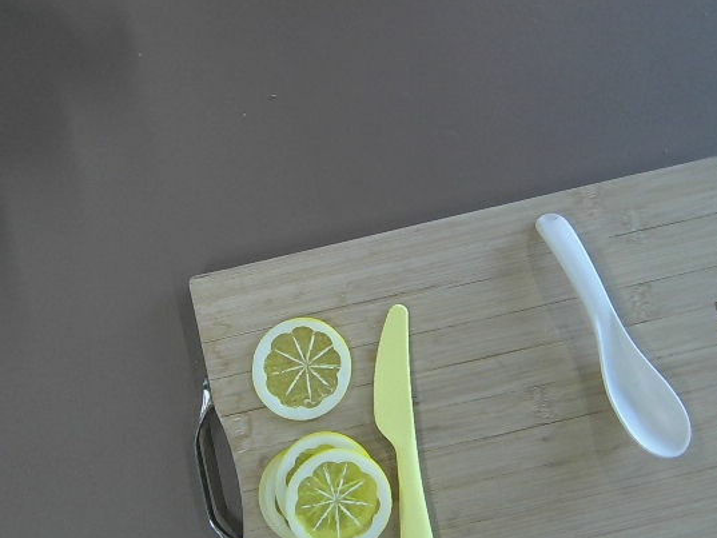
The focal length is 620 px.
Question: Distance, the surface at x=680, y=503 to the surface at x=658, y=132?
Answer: ~222 millimetres

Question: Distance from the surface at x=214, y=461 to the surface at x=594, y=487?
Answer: ~222 millimetres

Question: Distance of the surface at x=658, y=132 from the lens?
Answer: ~393 millimetres

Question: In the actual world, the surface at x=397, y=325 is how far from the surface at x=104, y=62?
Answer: ~253 millimetres

